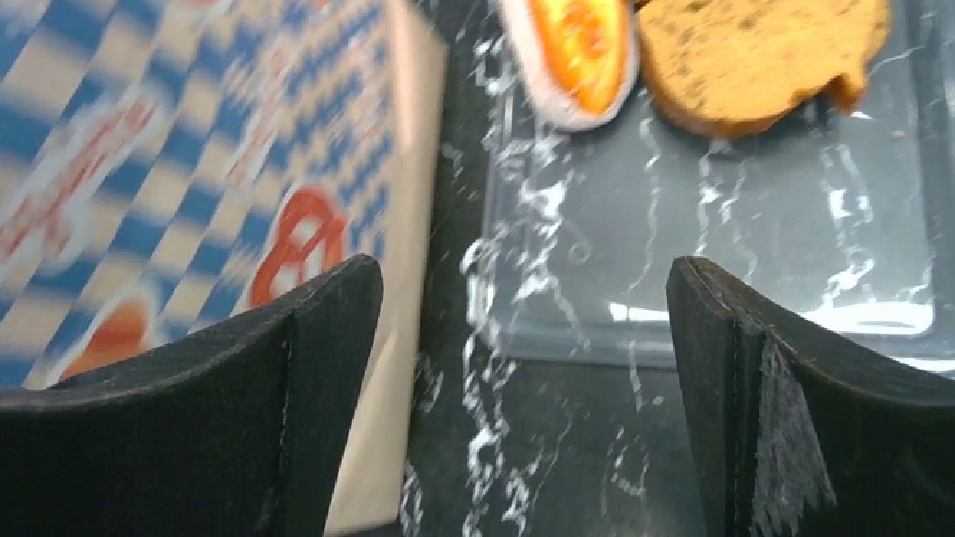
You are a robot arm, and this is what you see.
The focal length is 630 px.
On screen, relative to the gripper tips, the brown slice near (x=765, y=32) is higher.
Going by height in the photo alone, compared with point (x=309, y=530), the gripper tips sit higher.
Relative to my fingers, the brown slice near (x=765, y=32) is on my right.
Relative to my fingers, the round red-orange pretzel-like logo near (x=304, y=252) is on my left.
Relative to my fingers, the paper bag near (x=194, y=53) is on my left.
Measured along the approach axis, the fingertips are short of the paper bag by 0.08 meters.
